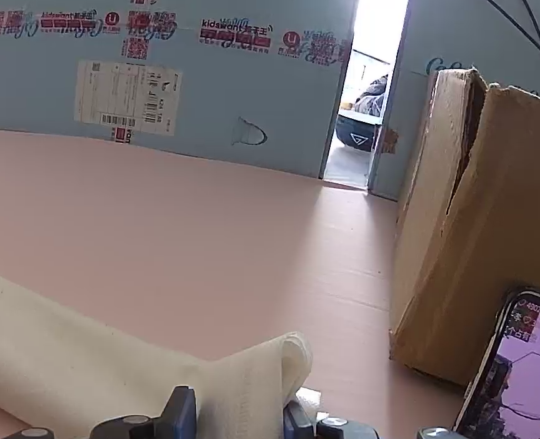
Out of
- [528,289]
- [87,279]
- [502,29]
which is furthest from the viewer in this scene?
[502,29]

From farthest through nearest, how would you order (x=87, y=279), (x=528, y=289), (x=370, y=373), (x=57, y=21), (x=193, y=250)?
(x=57, y=21)
(x=193, y=250)
(x=87, y=279)
(x=370, y=373)
(x=528, y=289)

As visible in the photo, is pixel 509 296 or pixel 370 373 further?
pixel 370 373

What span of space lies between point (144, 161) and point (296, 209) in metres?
0.17

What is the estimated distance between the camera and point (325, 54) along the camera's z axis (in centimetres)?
45.9

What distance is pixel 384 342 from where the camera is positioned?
0.783ft

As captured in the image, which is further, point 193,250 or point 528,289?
point 193,250

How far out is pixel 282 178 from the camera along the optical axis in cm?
48.4

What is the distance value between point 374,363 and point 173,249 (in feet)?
0.48

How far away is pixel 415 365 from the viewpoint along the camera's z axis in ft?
0.68

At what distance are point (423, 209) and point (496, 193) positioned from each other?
0.09m

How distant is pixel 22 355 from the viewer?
15.7cm

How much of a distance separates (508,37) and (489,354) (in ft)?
1.26

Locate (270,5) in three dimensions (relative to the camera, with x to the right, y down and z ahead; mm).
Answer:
(4, -223, 450)

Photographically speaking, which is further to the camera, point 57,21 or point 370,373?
point 57,21

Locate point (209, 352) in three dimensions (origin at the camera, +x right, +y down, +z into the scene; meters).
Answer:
(-0.028, 0.060, 0.206)

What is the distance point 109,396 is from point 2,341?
0.06 metres

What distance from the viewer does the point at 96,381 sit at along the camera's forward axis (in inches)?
5.94

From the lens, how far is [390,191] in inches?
19.36

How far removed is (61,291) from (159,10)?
357 millimetres

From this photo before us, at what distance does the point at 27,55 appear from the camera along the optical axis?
0.49 m

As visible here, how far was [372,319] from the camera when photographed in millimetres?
260

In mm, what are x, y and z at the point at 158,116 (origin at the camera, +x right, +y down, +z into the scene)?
(-122, -118, 504)
